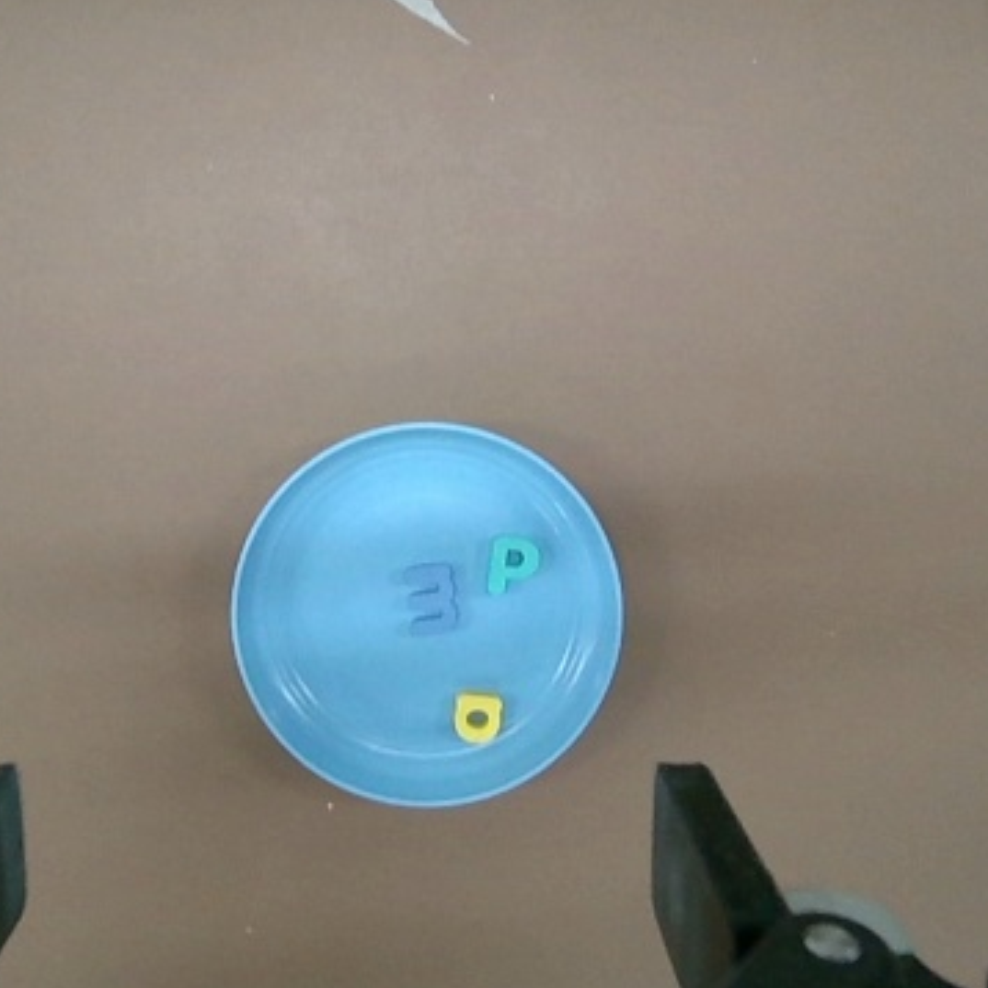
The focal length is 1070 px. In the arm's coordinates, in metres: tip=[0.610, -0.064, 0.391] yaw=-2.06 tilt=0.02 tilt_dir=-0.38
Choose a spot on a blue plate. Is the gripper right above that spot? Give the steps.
Blue plate: pixel (318, 663)
Spot straight below the gripper: (391, 455)
Gap right in the picture ≈ -0.041 m
Gap up in the picture ≈ -0.108 m
Picture right, in the arm's axes = (cos(yaw), sin(yaw)) = (cos(-2.06), sin(-2.06)) = (-0.470, -0.883)
Picture up, in the arm's axes = (-sin(yaw), cos(yaw)) = (0.883, -0.470)
Move = gap right × picture right + gap up × picture up = -0.041 × (-0.470, -0.883) + (-0.108) × (0.883, -0.470) = (-0.076, 0.087) m
Goal = tip + move = (0.610, -0.064) + (-0.076, 0.087) = (0.534, 0.023) m
Length of the move = √((-0.076)² + 0.087²) = 0.116 m
Lined up (within 0.02 m)? 0.116 ≥ 0.02, so no
